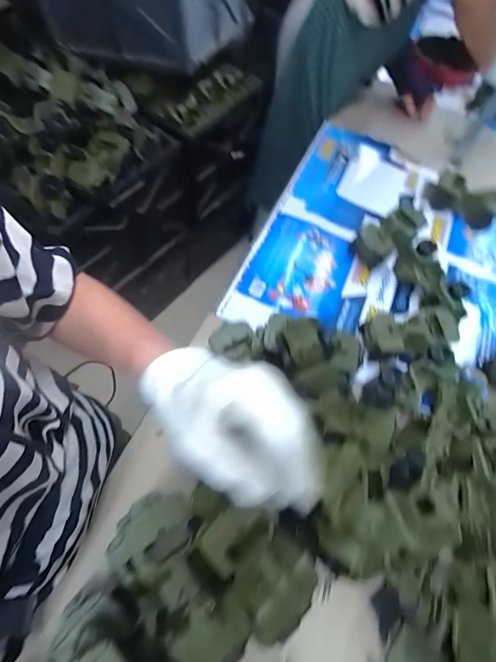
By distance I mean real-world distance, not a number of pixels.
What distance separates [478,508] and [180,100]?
1231 millimetres

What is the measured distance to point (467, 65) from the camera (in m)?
1.174

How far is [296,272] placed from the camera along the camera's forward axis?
0.732 meters

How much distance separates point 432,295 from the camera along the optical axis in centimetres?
69.8

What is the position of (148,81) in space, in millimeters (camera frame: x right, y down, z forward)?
(-284, -711, 1005)

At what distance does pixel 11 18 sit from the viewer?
3.285ft

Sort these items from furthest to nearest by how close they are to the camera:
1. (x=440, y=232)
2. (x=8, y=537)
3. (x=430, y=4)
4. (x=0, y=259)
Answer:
1. (x=430, y=4)
2. (x=440, y=232)
3. (x=8, y=537)
4. (x=0, y=259)

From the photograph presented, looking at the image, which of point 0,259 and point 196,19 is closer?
point 0,259

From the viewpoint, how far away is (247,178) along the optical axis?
1207 millimetres

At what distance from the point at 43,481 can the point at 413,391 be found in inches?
21.37

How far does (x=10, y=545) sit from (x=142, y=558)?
0.136 m

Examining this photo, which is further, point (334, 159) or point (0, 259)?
point (334, 159)

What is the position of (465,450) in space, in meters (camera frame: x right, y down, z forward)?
(0.365, 0.200, 0.549)

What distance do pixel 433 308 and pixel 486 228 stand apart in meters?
0.378

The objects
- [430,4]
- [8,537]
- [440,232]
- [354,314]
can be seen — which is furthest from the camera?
[430,4]

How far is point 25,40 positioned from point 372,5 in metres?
0.963

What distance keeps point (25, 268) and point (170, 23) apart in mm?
925

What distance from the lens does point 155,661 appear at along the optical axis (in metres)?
0.377

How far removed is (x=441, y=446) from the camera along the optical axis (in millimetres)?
533

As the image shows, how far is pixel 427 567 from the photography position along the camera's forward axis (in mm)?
441

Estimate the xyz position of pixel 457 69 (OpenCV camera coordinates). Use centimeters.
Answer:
(70.1, -86.8, 116.5)

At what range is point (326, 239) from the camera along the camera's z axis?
78.6 centimetres

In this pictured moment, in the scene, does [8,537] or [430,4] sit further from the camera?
[430,4]
